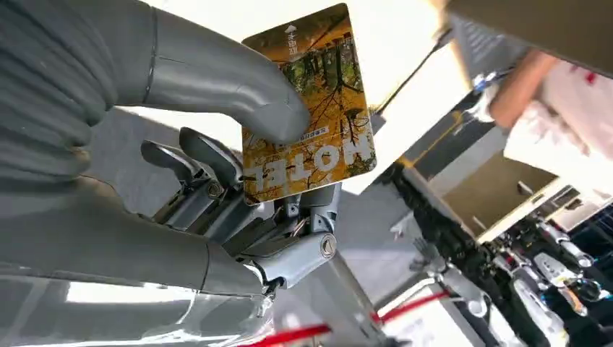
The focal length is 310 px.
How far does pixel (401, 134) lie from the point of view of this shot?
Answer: Approx. 1.9 feet.
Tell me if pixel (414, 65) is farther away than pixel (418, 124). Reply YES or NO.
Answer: NO.
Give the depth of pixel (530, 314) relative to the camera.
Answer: Approx. 5.0 feet.
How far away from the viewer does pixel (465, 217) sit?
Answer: Approx. 8.0 feet.
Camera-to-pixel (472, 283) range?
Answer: Approx. 5.3 feet.
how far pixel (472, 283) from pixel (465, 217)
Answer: Approx. 3.1 feet.
